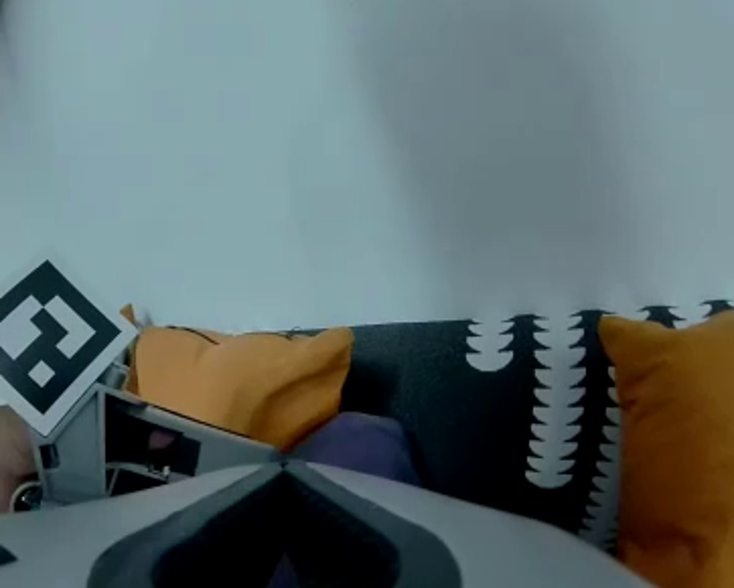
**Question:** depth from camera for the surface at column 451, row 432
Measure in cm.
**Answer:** Its depth is about 32.8cm.

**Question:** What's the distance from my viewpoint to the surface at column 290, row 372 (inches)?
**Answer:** Approximately 10.3in.

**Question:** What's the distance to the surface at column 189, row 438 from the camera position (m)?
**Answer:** Roughly 0.139m.

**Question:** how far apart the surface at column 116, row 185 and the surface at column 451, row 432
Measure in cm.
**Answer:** ~86.9cm

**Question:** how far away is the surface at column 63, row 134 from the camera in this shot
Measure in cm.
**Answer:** Close to 62.3cm.

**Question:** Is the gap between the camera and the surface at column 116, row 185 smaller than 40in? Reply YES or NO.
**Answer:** YES

